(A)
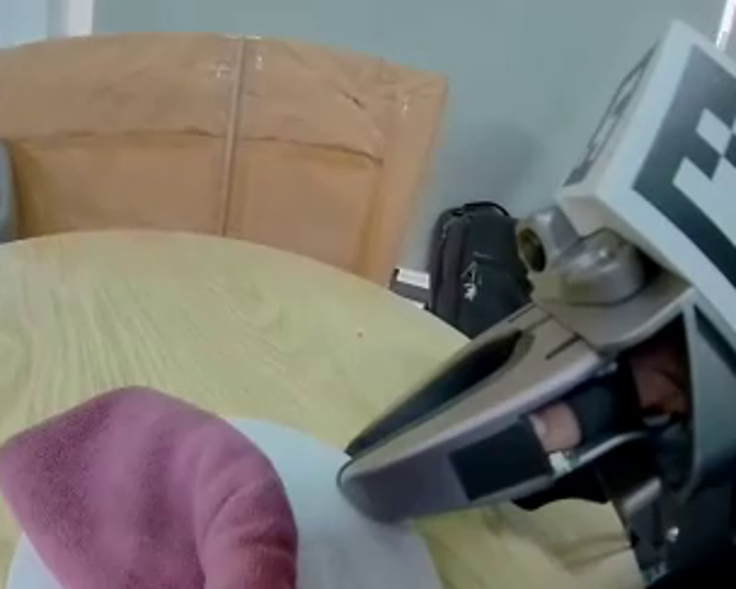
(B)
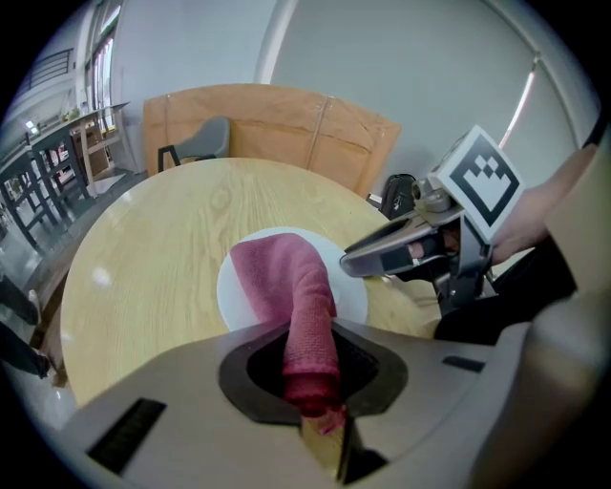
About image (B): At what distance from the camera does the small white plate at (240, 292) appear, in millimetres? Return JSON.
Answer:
{"answer_mm": 122}
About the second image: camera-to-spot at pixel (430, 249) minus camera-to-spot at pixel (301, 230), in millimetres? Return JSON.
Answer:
{"answer_mm": -93}
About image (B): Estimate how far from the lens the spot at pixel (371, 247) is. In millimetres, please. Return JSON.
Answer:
{"answer_mm": 140}
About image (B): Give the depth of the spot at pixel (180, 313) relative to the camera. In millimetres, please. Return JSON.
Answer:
{"answer_mm": 96}
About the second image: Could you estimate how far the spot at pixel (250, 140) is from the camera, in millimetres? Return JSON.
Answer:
{"answer_mm": 748}
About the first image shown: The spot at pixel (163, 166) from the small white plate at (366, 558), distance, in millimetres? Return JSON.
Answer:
{"answer_mm": 867}
